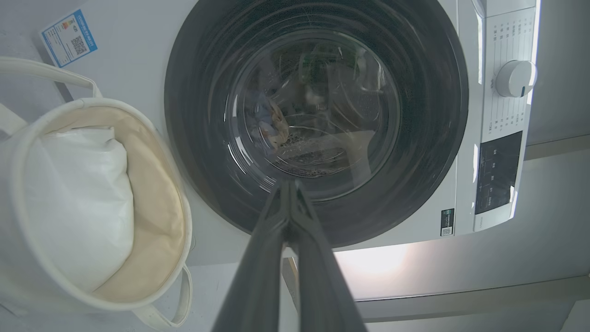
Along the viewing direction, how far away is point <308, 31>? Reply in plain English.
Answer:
Looks like 0.37 metres.
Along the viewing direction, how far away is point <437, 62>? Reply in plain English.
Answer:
Looks like 0.34 metres.
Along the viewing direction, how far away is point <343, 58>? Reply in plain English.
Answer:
Looks like 0.38 metres.
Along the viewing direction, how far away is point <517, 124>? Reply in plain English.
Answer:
Looks like 0.40 metres.
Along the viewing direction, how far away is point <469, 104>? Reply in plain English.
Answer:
Looks like 0.38 metres.
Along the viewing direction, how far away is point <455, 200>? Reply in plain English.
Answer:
Looks like 0.44 metres.
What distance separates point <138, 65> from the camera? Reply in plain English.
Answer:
Roughly 0.40 metres.
